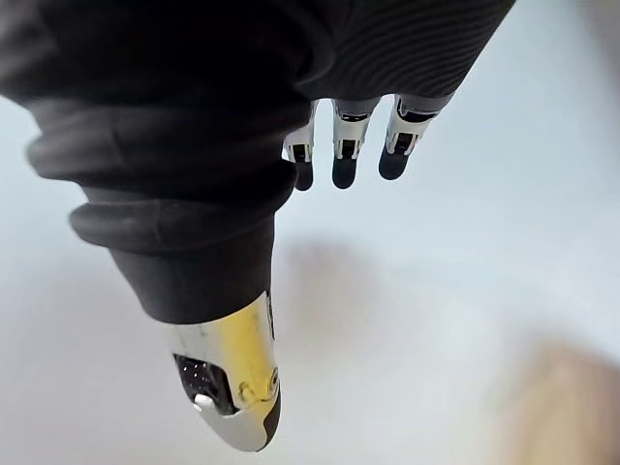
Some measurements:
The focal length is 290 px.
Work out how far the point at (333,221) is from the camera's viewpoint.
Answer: 27.6 cm
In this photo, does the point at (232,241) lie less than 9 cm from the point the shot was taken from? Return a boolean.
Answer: true
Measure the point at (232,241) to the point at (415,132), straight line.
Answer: 11.5 cm
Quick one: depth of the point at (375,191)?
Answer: 29.5 cm
